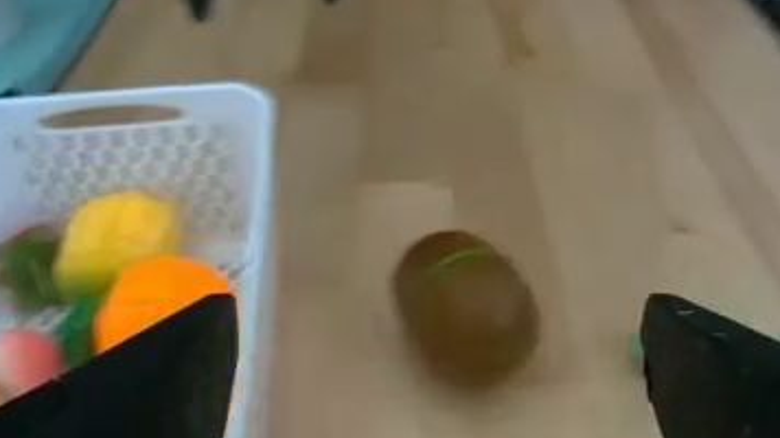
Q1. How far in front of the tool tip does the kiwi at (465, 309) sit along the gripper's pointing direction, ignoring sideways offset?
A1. 13.4 centimetres

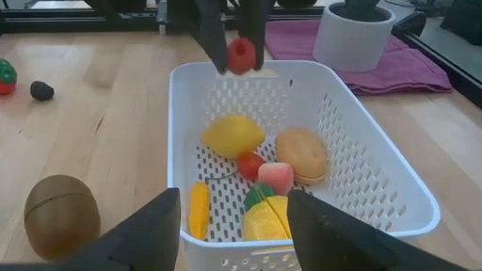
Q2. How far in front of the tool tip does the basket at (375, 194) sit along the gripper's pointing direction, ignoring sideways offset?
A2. 10.2 centimetres

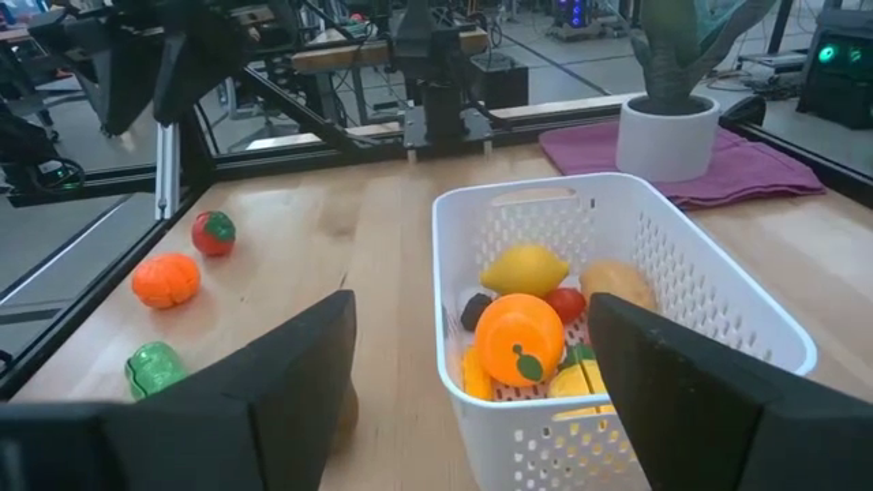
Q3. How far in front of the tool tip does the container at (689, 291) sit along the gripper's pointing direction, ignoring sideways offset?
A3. 13.5 centimetres

